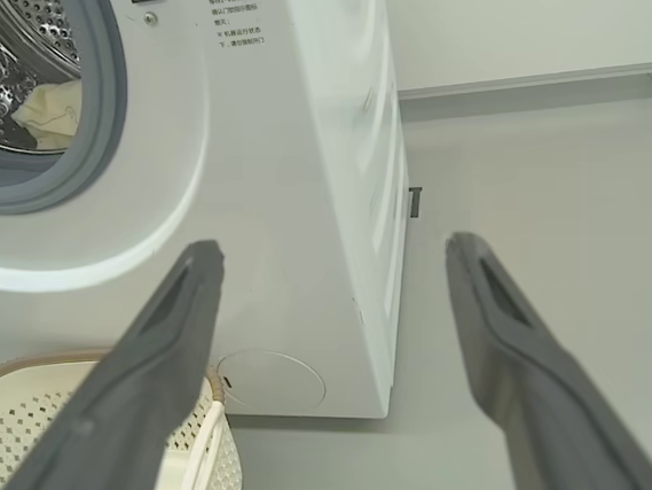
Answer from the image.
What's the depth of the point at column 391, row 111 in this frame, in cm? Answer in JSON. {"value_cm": 69.6}
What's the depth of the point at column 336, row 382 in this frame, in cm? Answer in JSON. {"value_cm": 55.0}
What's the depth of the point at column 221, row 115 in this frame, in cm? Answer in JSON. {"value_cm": 37.3}
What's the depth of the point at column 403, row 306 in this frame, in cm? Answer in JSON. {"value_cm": 72.5}
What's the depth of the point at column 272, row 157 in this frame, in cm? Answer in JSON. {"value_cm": 38.9}
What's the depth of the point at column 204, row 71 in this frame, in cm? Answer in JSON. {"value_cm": 35.4}
